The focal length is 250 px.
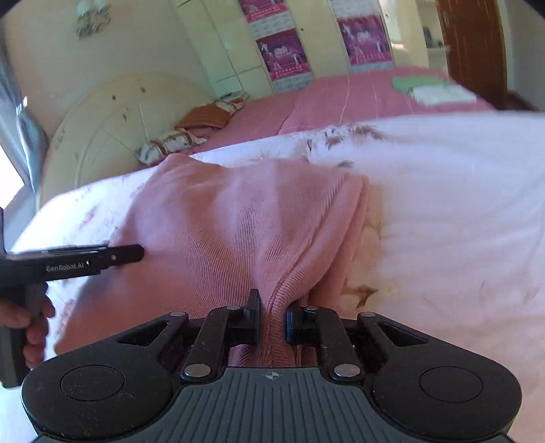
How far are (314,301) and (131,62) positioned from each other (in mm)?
2020

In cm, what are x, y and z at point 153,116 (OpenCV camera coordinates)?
(-85.2, -84.6, 151.7)

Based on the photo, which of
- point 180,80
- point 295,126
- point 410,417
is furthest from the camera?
point 180,80

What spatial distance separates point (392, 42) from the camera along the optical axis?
150.0cm

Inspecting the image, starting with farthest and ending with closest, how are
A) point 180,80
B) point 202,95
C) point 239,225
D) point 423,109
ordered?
point 202,95
point 180,80
point 423,109
point 239,225

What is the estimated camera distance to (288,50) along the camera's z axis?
1.81 metres

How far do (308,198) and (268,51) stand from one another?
2.33 metres

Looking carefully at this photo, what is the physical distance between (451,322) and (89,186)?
85.2cm

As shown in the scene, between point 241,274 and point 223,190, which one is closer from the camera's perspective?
point 241,274

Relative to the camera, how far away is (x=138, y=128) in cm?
140.0

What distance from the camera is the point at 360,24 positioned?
1468 mm

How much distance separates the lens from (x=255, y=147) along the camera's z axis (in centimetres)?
34.8

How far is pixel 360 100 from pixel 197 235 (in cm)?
114.2

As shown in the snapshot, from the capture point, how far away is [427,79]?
98.9 centimetres

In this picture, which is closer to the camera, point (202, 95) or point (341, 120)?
point (341, 120)

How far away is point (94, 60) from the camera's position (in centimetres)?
103.0

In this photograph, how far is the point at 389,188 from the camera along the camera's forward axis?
7.92 inches

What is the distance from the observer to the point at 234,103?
1757 mm

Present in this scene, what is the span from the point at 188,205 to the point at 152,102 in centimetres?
177.8

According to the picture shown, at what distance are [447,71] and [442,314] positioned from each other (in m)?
2.84

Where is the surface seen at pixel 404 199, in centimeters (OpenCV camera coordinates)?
(10.6, -3.0, 18.7)

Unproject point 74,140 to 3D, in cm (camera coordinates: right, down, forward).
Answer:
(-107.9, -51.6, 99.0)

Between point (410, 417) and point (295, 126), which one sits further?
point (295, 126)
